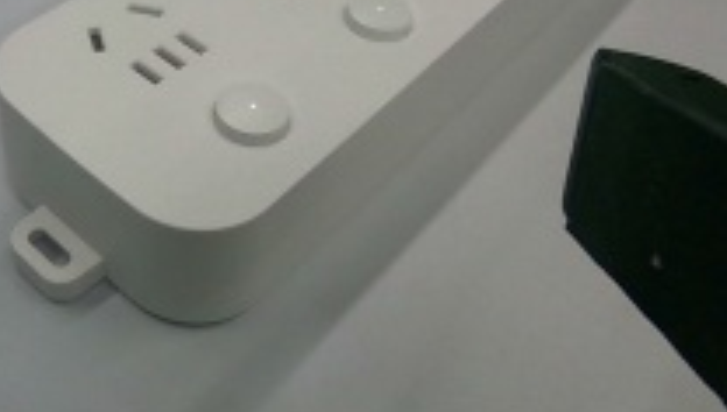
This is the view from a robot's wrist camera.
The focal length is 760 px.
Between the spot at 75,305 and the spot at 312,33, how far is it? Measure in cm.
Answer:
7.5
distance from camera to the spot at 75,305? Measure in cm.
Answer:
14.5
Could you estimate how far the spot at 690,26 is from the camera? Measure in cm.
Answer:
23.8
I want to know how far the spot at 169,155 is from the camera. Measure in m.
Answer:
0.134
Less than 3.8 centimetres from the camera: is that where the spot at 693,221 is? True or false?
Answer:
false
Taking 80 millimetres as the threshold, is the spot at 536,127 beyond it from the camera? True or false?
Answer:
true
